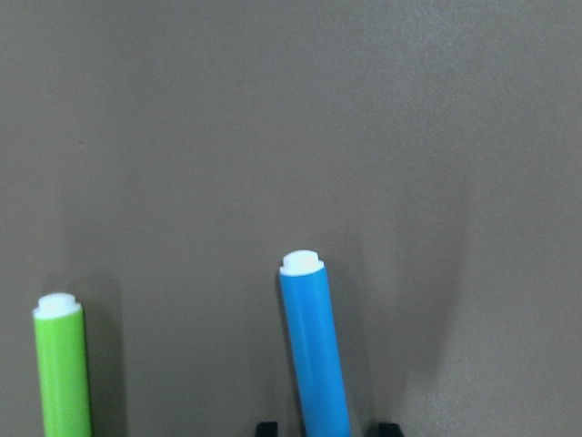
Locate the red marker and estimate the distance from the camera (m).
no red marker in view
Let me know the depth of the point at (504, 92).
0.143 m
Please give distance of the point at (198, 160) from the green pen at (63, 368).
0.087 m
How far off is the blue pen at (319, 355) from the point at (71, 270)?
0.097 m
